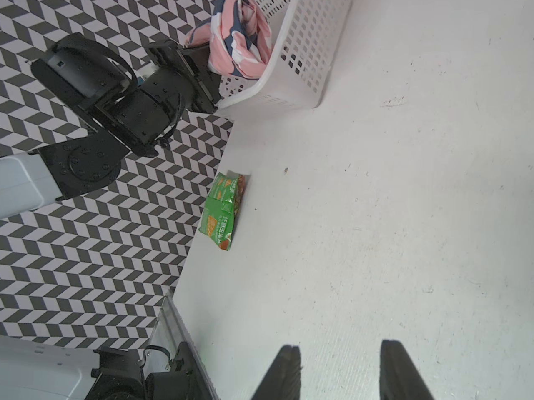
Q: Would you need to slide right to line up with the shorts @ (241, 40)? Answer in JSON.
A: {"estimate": false}
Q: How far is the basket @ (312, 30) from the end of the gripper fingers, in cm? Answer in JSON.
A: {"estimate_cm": 37.0}
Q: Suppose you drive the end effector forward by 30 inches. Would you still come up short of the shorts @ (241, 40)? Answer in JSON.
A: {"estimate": false}
